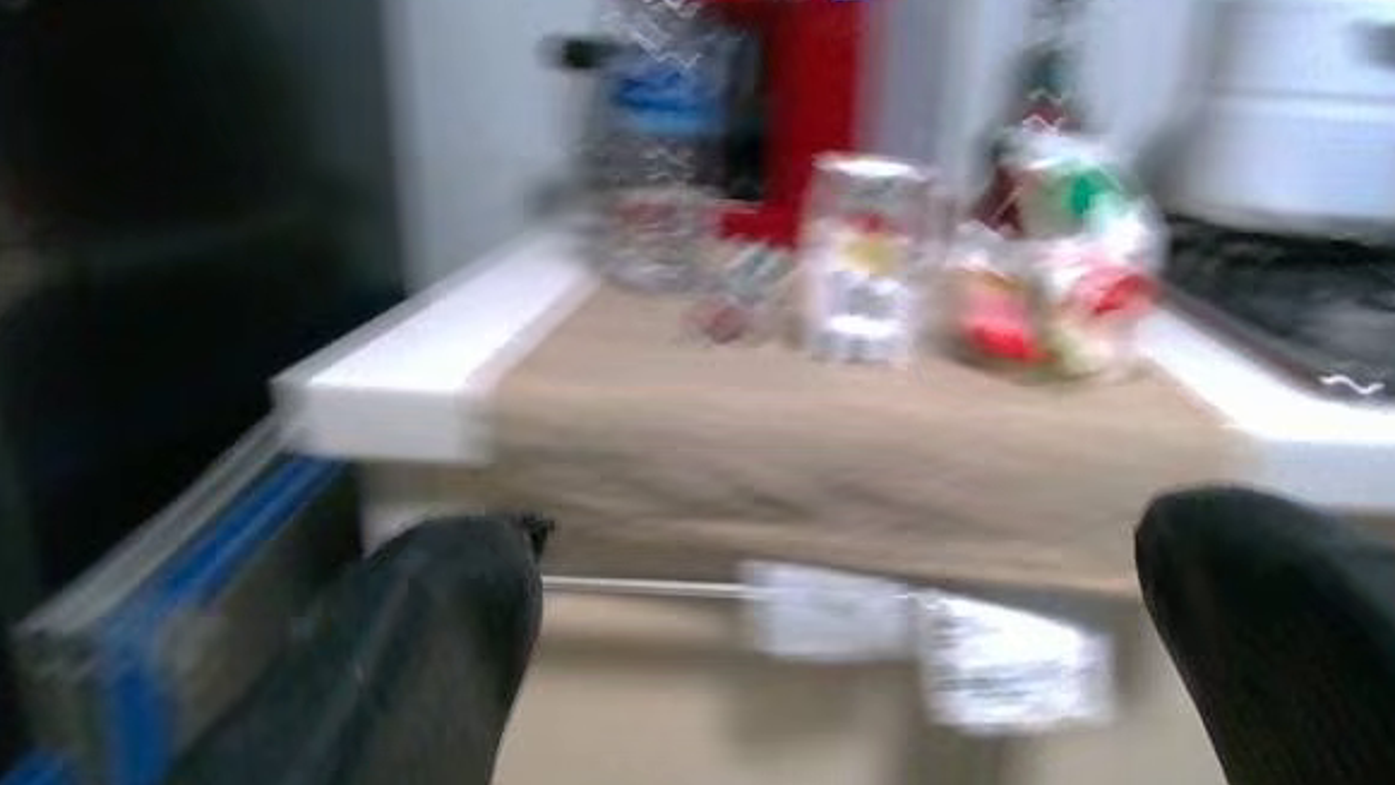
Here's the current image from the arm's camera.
Query: What is the real-world size of the small carton @ <860, 258> at its longest?
Result: 10.4 centimetres
Query: Let me know the depth of the small carton @ <860, 258>.
Result: 48.5 centimetres
Query: Along the viewing direction, how far away is the beige cloth @ <827, 450>?
Result: 43.7 centimetres
